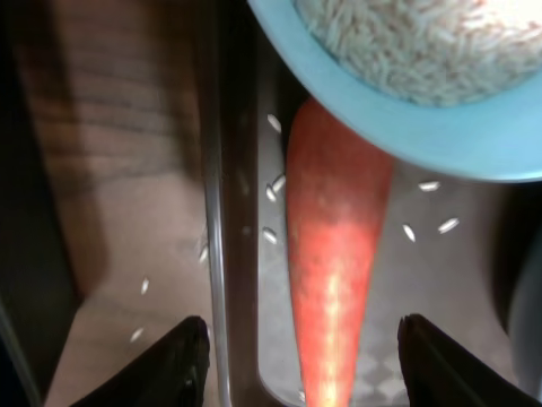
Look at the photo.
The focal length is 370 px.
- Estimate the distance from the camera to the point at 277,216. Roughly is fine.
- About 0.13 metres.
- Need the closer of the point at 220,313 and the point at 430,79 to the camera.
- The point at 430,79.
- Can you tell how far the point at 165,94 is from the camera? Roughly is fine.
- About 0.11 metres.
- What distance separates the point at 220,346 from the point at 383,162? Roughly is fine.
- About 0.10 metres.
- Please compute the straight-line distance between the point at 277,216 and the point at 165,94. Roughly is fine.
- About 0.05 metres.
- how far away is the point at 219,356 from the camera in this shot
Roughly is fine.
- About 0.15 metres.
